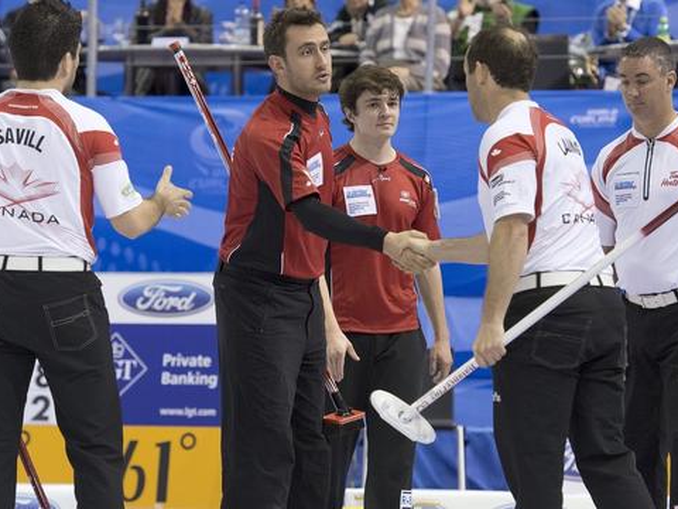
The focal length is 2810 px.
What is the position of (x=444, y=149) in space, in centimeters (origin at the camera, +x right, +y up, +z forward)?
(67, 67, 1781)

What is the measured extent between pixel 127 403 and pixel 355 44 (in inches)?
255

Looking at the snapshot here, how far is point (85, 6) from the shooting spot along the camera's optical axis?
22215 mm

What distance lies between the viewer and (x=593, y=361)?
9.28m

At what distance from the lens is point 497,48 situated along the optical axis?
9.26m

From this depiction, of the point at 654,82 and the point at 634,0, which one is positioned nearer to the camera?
the point at 654,82

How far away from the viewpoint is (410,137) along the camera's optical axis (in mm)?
17935

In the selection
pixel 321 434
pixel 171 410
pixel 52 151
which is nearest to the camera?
pixel 52 151

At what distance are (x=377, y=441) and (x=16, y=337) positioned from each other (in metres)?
2.93

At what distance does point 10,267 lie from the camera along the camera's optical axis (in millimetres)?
8912

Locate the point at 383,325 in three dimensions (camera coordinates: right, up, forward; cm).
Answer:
(18, -30, 1165)

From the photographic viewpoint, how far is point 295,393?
10.3 meters

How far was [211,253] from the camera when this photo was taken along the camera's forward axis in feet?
59.4

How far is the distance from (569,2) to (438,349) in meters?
10.3

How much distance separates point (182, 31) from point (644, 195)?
10.2 meters

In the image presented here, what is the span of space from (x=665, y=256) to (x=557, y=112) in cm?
683

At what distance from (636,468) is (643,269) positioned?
1219 mm

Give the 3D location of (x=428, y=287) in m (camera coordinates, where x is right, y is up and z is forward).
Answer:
(0.38, -0.14, 12.05)

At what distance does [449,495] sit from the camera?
42.6 ft

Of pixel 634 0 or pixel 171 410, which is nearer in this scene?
pixel 171 410

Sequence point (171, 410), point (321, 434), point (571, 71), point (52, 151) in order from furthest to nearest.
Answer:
point (571, 71) > point (171, 410) > point (321, 434) > point (52, 151)

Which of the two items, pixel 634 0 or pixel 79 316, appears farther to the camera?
pixel 634 0

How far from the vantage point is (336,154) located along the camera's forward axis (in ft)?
39.4
